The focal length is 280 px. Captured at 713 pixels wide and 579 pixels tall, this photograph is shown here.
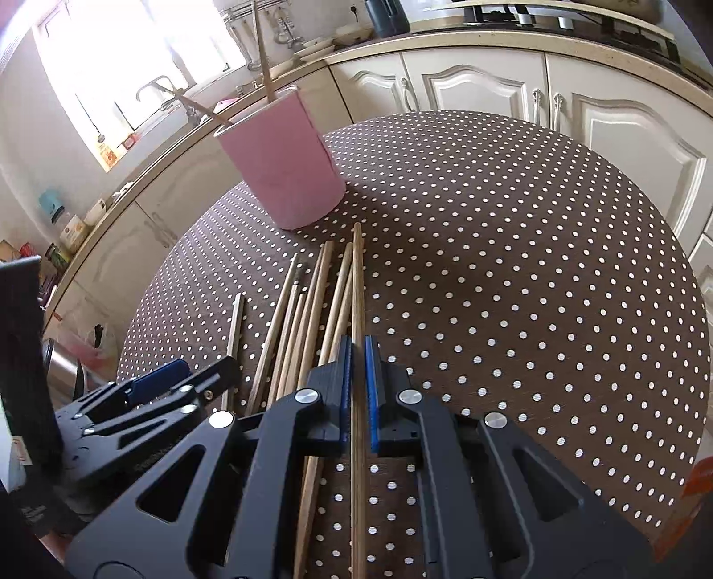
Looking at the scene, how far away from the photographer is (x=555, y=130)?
0.393 meters

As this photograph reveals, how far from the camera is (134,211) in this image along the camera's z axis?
709 millimetres

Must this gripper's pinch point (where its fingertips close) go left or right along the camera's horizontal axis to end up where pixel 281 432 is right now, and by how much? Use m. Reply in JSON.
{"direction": "left", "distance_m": 0.022}

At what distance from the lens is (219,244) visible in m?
0.291

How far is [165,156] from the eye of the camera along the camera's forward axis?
2.297ft

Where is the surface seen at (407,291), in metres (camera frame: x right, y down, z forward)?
(0.029, 0.011, 0.163)

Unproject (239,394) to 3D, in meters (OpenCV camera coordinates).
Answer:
(-0.078, 0.080, 0.157)

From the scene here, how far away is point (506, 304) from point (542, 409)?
0.061 metres

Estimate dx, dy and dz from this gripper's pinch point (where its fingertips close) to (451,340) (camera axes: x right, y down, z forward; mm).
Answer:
(47, -2, 5)

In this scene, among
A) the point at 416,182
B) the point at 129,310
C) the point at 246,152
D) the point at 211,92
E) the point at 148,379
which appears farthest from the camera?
the point at 211,92

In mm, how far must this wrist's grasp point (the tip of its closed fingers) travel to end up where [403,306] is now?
42

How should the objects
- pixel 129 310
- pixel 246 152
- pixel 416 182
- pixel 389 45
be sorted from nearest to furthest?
1. pixel 246 152
2. pixel 416 182
3. pixel 389 45
4. pixel 129 310

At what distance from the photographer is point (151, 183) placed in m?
0.709

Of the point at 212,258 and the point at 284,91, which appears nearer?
the point at 284,91

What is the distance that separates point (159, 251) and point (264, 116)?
954 millimetres

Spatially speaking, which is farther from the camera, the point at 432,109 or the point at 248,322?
the point at 432,109

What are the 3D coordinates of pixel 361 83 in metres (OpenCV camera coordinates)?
(0.010, -0.675, 0.810)

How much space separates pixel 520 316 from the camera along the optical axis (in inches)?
4.98

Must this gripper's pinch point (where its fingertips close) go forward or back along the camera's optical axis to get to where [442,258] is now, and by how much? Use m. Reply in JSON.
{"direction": "forward", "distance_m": 0.039}

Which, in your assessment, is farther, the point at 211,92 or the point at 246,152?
the point at 211,92

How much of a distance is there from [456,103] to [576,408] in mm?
730

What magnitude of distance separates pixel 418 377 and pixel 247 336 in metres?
0.125

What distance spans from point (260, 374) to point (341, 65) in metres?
1.039

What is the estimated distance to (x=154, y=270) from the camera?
85.4 centimetres

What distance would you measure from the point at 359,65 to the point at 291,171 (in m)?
0.814

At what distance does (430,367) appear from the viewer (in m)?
0.129

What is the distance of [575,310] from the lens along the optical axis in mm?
114
